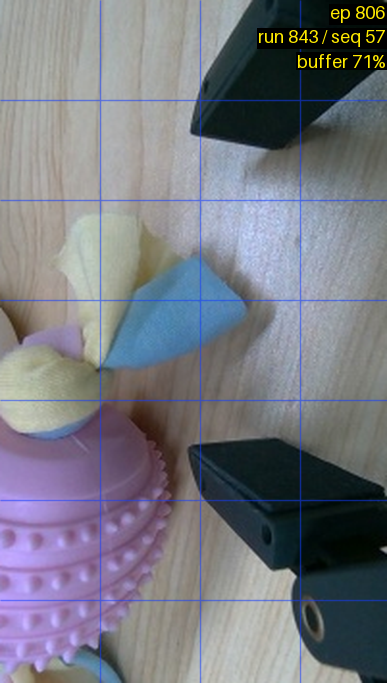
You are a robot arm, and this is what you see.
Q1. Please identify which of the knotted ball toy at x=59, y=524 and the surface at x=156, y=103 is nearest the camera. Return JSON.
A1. {"value": "knotted ball toy at x=59, y=524"}

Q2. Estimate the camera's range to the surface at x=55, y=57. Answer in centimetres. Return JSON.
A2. {"value_cm": 13.7}

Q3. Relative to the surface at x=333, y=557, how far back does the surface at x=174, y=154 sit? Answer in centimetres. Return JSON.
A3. {"value_cm": 5.5}

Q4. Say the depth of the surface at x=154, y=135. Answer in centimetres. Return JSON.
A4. {"value_cm": 11.8}

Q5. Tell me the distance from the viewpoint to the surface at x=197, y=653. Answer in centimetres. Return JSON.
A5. {"value_cm": 11.5}

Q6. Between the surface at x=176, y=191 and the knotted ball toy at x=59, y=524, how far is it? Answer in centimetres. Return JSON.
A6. {"value_cm": 8.6}

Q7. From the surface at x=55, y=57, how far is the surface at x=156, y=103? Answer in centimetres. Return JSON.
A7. {"value_cm": 4.9}

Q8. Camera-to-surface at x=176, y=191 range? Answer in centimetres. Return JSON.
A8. {"value_cm": 11.5}

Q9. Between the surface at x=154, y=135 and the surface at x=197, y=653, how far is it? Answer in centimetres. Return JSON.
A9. {"value_cm": 14.4}

